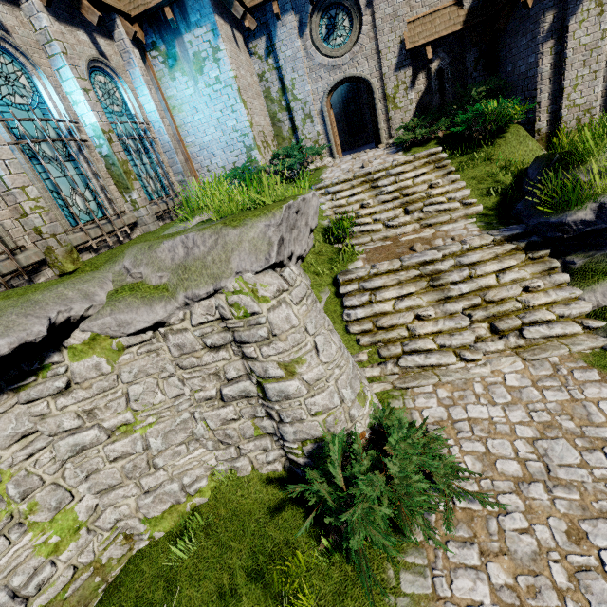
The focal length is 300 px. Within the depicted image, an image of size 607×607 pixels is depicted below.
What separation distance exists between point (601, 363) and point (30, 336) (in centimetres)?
894

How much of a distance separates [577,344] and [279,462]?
6068mm

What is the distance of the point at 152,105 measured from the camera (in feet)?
33.0

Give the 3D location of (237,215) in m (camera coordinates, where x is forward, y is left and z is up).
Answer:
(5.15, 1.12, 1.49)

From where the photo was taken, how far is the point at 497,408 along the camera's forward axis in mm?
5422

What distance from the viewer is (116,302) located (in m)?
4.41

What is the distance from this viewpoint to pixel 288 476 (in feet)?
17.2

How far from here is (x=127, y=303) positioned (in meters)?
4.41

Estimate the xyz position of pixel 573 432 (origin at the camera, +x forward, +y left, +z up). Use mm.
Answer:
(4840, -4303, -2049)

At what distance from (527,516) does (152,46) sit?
50.6ft

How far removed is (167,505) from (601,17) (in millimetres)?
15386

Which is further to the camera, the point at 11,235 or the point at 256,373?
the point at 11,235

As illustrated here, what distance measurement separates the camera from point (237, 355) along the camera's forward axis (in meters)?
4.78

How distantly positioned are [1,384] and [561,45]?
15.0 meters

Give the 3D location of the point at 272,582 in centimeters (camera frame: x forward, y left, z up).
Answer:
(407, 41, -375)

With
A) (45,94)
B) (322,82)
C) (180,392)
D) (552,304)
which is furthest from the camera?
(322,82)

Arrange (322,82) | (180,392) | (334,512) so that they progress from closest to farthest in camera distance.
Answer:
(334,512) < (180,392) < (322,82)

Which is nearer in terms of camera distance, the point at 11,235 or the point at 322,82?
the point at 11,235

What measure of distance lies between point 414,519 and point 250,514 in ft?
8.72

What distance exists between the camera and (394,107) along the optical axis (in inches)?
486

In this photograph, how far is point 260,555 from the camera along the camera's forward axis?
14.4 feet

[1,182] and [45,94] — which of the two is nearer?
[1,182]

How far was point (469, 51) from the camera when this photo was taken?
11141 mm
